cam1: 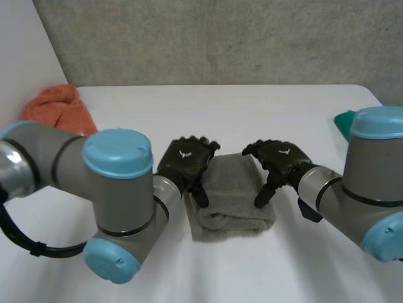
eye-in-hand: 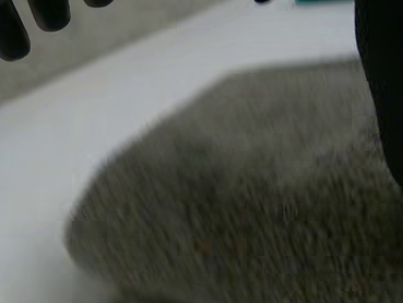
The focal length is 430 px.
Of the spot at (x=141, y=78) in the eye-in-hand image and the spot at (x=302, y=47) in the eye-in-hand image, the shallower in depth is the spot at (x=302, y=47) in the eye-in-hand image.
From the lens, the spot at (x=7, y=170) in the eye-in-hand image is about 15 inches away.
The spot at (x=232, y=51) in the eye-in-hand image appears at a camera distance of 20 inches.
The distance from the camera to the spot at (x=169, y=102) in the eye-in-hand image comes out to 17 inches.
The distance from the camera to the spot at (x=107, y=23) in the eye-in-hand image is 28 inches.
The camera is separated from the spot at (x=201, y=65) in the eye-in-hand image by 20 inches.
